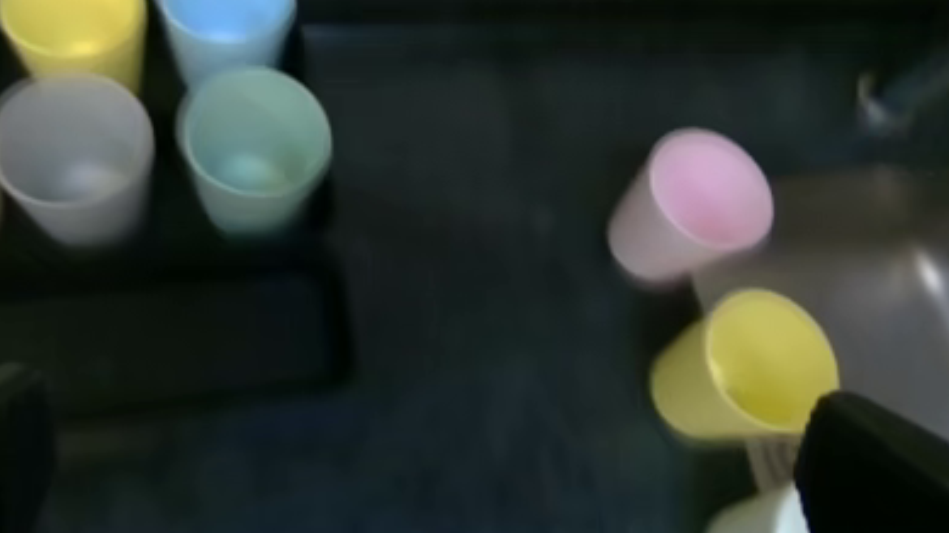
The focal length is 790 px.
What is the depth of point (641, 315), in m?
0.515
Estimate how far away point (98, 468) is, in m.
0.398
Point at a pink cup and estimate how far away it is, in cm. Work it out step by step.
Location: (697, 208)
Endpoints: (609, 235), (758, 168)
Span in pixels = √((758 - 609)² + (235 - 168)²) = 163 px
Real span ≈ 9.8 cm
Distance = focal length · real span / span in pixels = 790 · 9.8 / 163 = 47.5 cm
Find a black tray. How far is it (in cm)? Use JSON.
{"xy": [188, 317], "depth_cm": 44.6}
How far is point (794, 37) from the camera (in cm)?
65.3
